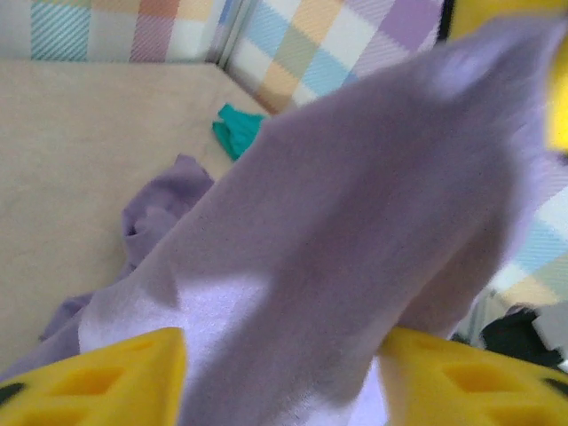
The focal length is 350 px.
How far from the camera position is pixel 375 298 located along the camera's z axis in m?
0.081

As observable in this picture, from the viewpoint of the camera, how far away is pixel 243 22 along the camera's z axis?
0.798m

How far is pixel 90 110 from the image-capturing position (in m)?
0.506

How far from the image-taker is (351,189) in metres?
0.080

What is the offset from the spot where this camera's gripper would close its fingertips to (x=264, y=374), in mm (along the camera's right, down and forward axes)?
(-5, 9, 3)

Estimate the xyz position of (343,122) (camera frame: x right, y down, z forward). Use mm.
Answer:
(14, -20, 75)

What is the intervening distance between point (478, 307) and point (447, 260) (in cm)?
66.9

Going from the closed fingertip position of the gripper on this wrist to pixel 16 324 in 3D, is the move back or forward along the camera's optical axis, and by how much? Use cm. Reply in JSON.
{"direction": "forward", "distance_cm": 19.3}

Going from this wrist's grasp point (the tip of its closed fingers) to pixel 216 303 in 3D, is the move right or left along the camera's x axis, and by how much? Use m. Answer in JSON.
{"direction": "left", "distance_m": 0.018}

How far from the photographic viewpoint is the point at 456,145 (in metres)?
0.070

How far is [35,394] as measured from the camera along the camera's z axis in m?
0.061

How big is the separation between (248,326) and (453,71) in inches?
3.06

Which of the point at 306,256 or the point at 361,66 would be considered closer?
the point at 306,256

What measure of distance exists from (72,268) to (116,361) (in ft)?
1.038

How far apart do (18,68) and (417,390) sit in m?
0.632

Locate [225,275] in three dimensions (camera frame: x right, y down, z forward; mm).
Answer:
(-14, 16, 94)

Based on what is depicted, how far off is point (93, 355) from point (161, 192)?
1.181 feet

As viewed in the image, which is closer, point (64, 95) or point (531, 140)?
point (531, 140)

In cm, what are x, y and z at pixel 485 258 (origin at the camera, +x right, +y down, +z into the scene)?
(4.8, 1.0, 8.1)

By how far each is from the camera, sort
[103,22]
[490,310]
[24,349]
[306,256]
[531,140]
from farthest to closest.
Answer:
[490,310], [103,22], [24,349], [306,256], [531,140]

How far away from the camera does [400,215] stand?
0.077 m

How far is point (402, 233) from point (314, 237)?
0.020 metres

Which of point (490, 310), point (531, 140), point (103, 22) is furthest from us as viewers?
point (490, 310)

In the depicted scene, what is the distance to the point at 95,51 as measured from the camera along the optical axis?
23.70 inches

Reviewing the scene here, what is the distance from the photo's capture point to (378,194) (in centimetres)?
7.8

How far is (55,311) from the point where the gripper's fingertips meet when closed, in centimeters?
29.6

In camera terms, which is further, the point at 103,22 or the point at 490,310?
the point at 490,310
